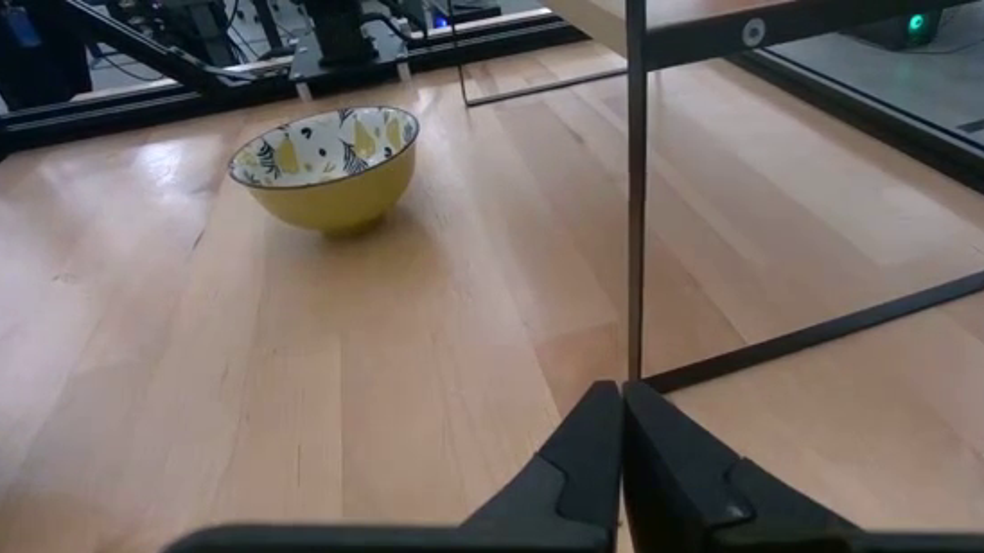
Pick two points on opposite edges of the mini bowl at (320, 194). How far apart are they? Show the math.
Real size ≈ 9.7 cm
Edge pixels: (250, 192), (414, 154)
Apparent size = √((414 - 250)² + (192 - 154)²) = 168 px
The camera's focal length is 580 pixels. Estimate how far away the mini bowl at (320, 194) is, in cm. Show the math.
Depth = focal length × real size / apparent size = 580 × 9.7 / 168 = 33.5 cm
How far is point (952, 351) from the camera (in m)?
0.254
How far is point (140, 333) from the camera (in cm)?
32.6
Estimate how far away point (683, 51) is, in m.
0.168
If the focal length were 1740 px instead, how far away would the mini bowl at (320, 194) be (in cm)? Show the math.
Depth = focal length × real size / apparent size = 1740 × 9.7 / 168 = 100.5 cm
